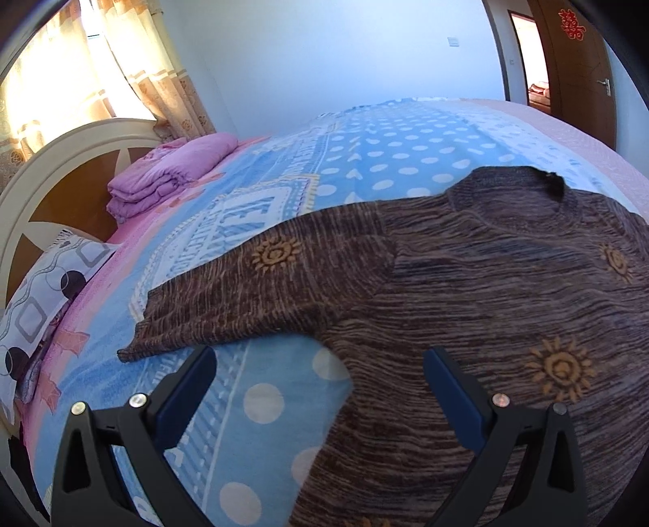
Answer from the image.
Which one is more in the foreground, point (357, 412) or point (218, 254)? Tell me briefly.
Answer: Of point (357, 412) and point (218, 254), the camera is closer to point (357, 412).
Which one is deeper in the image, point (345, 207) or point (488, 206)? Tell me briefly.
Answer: Measured from the camera, the farther of point (488, 206) and point (345, 207) is point (345, 207).
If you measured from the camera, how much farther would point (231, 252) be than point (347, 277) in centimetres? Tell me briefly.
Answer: Measured from the camera, point (231, 252) sits behind point (347, 277) by 9.0 cm.
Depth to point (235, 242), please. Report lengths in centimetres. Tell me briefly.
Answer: The camera is separated from point (235, 242) by 31.9 cm.
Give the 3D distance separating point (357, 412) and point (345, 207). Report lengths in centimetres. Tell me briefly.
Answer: The straight-line distance between point (357, 412) and point (345, 207) is 22.5 cm.
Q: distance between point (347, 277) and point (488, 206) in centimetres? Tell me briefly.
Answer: Going straight from point (347, 277) to point (488, 206) covers 17.5 cm.
